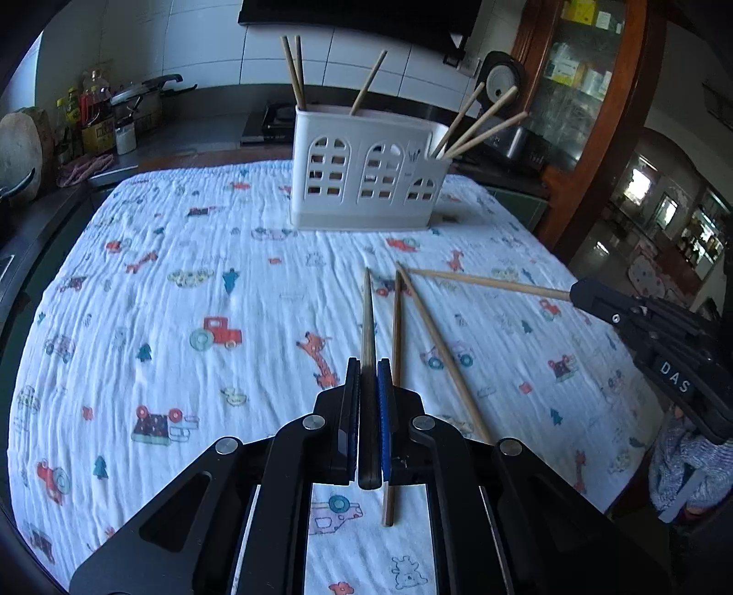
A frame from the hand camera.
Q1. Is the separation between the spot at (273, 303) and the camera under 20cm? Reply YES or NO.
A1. NO

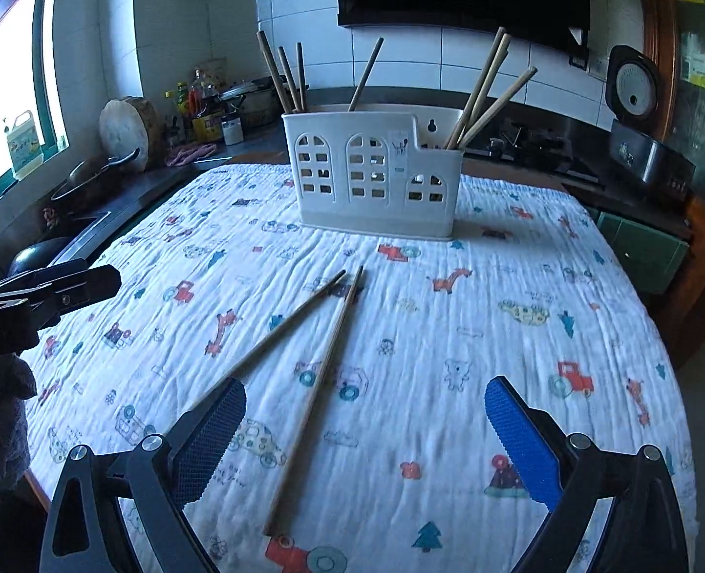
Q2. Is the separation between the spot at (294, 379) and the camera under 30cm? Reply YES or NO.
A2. YES

